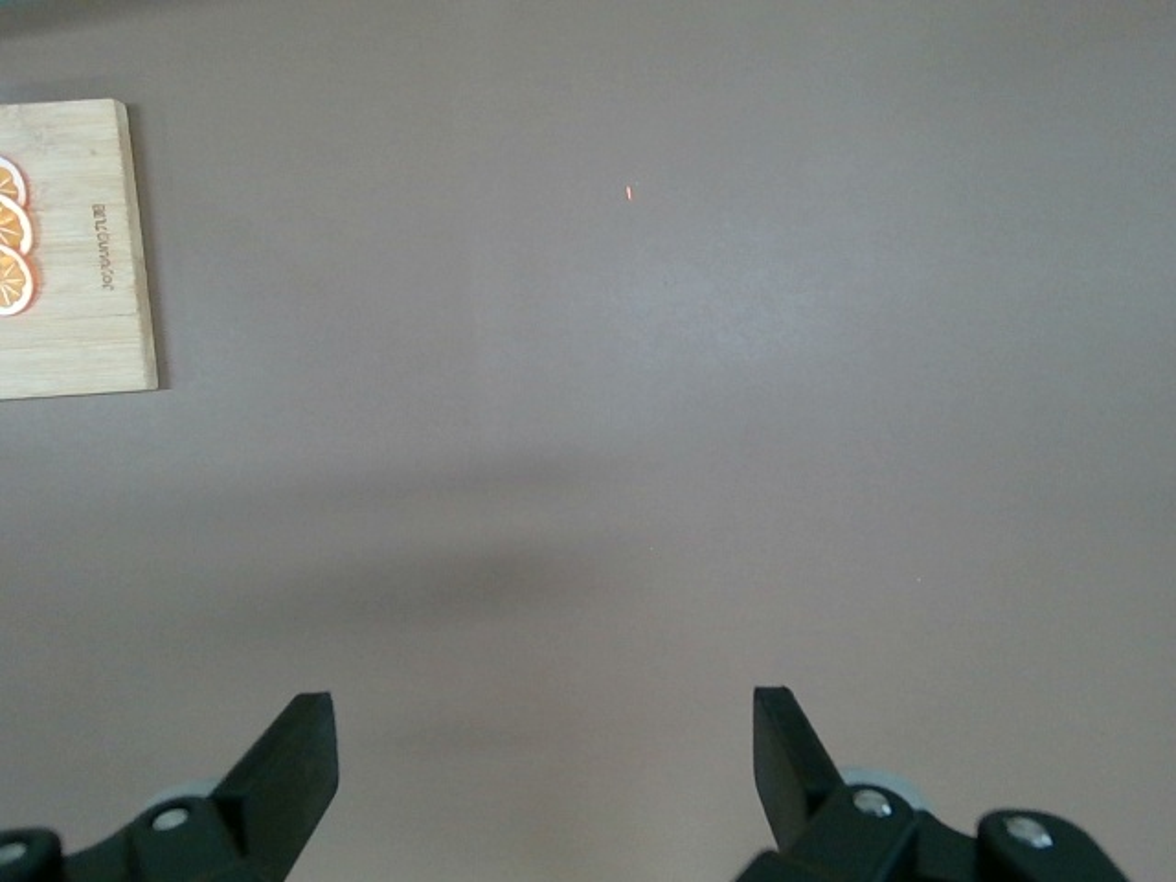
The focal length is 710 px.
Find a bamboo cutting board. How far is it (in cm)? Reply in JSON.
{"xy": [76, 307], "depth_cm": 59.0}
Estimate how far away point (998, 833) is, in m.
0.096
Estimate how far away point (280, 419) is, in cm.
61.1
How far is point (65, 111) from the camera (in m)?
0.573
